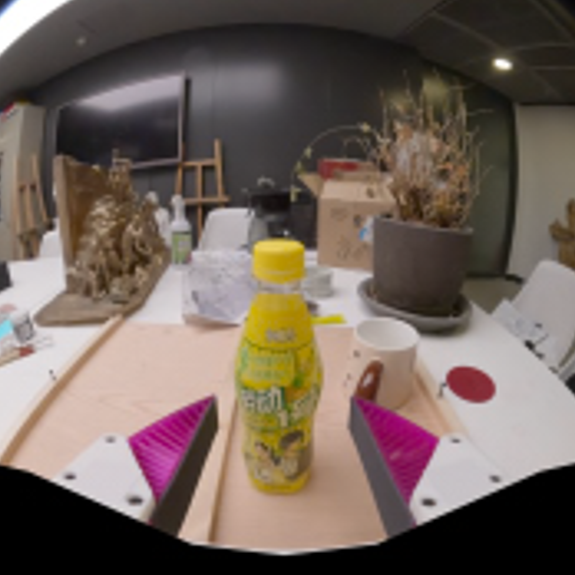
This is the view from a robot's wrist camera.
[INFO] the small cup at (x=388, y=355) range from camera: 30.3 centimeters
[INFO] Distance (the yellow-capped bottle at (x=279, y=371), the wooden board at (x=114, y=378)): 33.5 centimeters
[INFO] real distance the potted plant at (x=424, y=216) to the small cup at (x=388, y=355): 35.2 centimeters
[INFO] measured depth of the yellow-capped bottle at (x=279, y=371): 17.1 centimeters
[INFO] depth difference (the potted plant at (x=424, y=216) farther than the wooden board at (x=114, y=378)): 15.8 centimeters
